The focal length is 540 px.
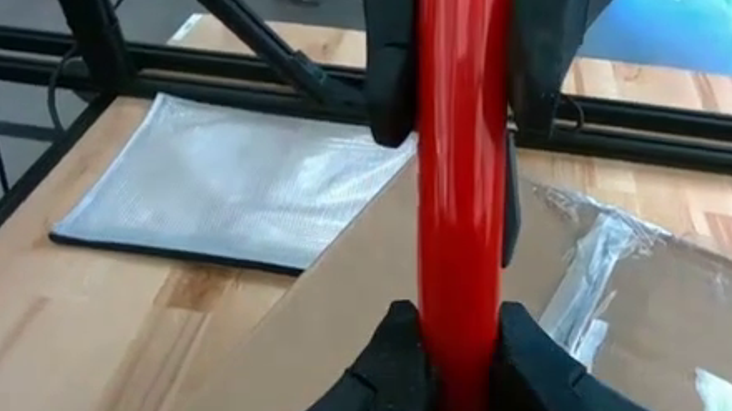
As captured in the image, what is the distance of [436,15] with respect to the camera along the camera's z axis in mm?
76

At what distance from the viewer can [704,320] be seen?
23.4 cm

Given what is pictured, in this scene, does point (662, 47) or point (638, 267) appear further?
point (662, 47)

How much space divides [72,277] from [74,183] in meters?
0.107

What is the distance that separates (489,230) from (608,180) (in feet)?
1.478

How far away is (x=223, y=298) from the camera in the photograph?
0.398 metres

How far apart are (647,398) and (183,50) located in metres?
0.557

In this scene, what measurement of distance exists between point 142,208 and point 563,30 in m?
0.439

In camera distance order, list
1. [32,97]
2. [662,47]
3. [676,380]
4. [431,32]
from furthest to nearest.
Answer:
[662,47] > [32,97] > [676,380] > [431,32]

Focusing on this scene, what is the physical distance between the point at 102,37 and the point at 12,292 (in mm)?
257

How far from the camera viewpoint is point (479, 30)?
0.075 m

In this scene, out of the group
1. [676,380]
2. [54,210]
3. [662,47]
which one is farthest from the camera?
[662,47]

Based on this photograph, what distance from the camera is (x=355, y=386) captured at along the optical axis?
0.226ft

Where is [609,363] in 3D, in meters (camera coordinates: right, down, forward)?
(0.106, 0.069, 0.225)

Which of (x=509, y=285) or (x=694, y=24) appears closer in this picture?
(x=509, y=285)

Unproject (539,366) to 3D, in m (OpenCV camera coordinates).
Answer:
(0.024, 0.023, 0.073)

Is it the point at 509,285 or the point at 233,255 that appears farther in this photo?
the point at 233,255

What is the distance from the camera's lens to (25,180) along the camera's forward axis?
49.1cm

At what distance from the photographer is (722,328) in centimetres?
23.0

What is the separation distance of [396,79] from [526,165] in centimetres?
44.0

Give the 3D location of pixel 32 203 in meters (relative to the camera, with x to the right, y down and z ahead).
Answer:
(-0.276, -0.001, 0.470)

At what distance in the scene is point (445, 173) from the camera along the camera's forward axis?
0.259 ft

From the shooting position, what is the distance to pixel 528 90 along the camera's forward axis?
76 mm
